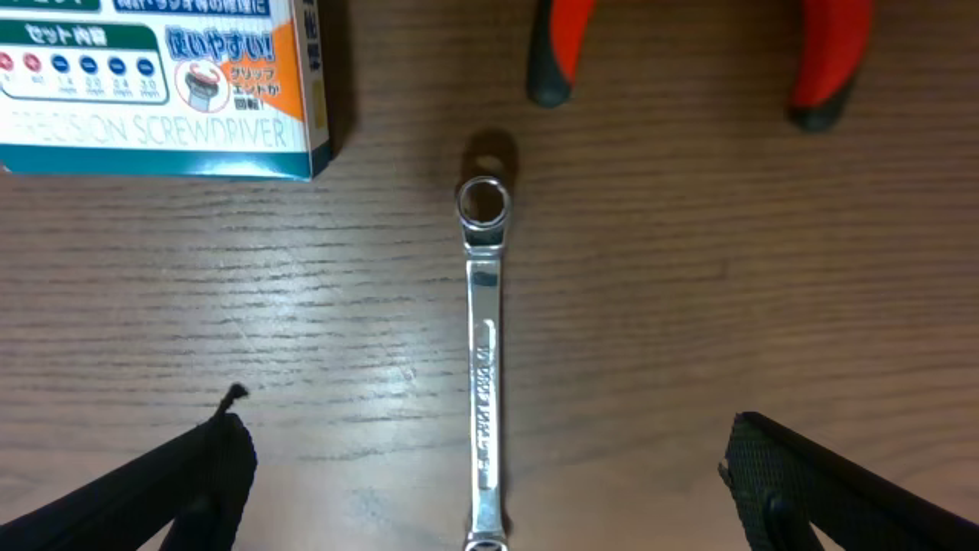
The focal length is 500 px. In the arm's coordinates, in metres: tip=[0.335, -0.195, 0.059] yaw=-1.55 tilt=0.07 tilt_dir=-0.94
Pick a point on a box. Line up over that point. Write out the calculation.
Box: pixel (158, 86)
Where the gripper would land: (473, 301)
Gap right in the picture ≈ -0.073 m
Gap up in the picture ≈ 0.066 m
Picture right, in the arm's axes = (cos(yaw), sin(yaw)) = (cos(-1.55), sin(-1.55)) = (0.021, -1.000)
Picture up, in the arm's axes = (-sin(yaw), cos(yaw)) = (1.000, 0.021)
Move = gap right × picture right + gap up × picture up = -0.073 × (0.021, -1.000) + 0.066 × (1.000, 0.021) = (0.064, 0.074) m
New position = tip + move = (0.335, -0.195) + (0.064, 0.074) = (0.399, -0.121) m
Length of the move = √(0.064² + 0.074²) = 0.098 m
Already lined up (within 0.02 m)? 0.098 ≥ 0.02, so no
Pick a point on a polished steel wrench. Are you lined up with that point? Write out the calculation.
Polished steel wrench: pixel (484, 231)
Where the gripper would land: (473, 301)
Gap right in the picture ≈ 0.003 m
Gap up in the picture ≈ 0.026 m
Picture right, in the arm's axes = (cos(yaw), sin(yaw)) = (cos(-1.55), sin(-1.55)) = (0.021, -1.000)
Picture up, in the arm's axes = (-sin(yaw), cos(yaw)) = (1.000, 0.021)
Move = gap right × picture right + gap up × picture up = 0.003 × (0.021, -1.000) + 0.026 × (1.000, 0.021) = (0.026, -0.002) m
New position = tip + move = (0.335, -0.195) + (0.026, -0.002) = (0.361, -0.197) m
Length of the move = √(0.026² + (-0.002)²) = 0.026 m
Lined up (within 0.02 m)? 0.026 ≥ 0.02, so no
